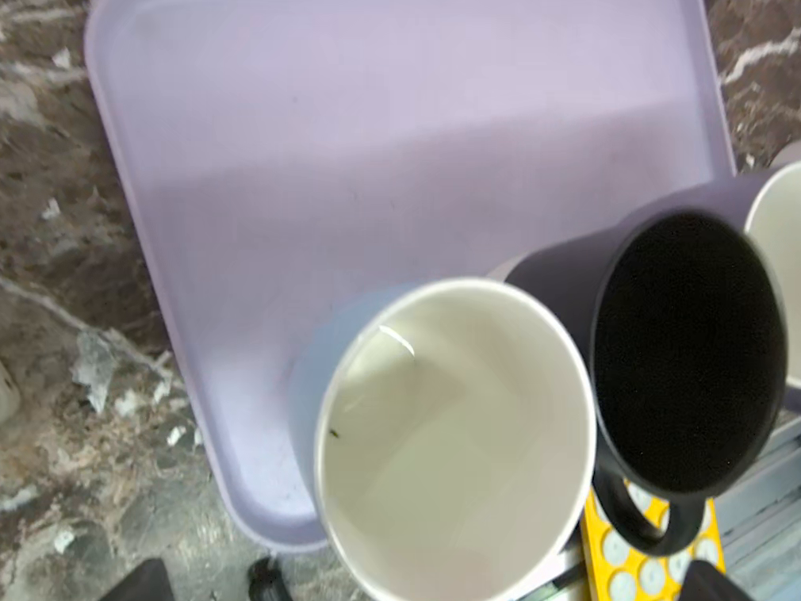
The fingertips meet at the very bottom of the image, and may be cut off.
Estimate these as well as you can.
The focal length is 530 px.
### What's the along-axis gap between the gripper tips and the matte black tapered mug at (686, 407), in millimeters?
Roughly 105 millimeters.

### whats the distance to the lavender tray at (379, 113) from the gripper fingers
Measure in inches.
Roughly 7.6 inches.

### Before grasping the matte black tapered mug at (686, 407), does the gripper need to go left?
No.

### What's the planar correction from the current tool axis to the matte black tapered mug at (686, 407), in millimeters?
107 millimeters right; 46 millimeters down.

